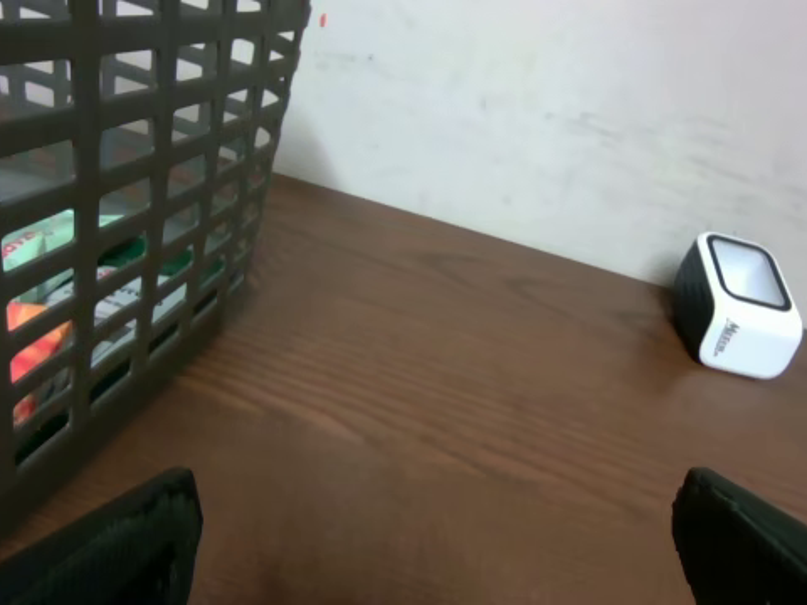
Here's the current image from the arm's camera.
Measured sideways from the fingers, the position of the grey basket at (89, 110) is 10.4 cm to the left.
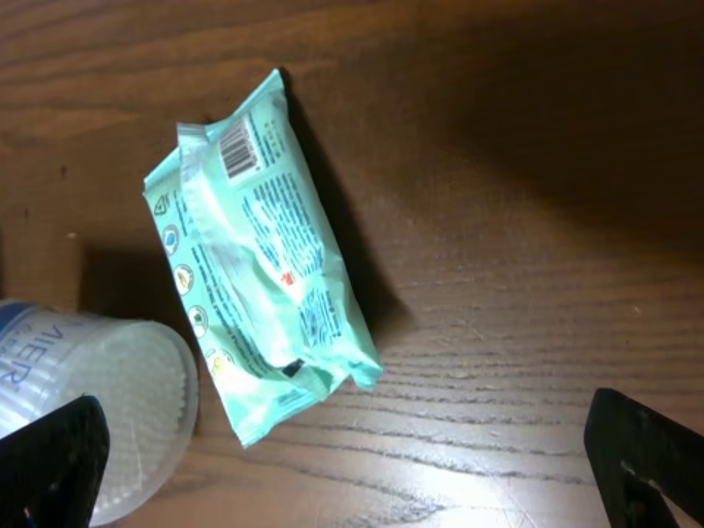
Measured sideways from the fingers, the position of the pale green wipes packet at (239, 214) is 3.8 cm to the left.
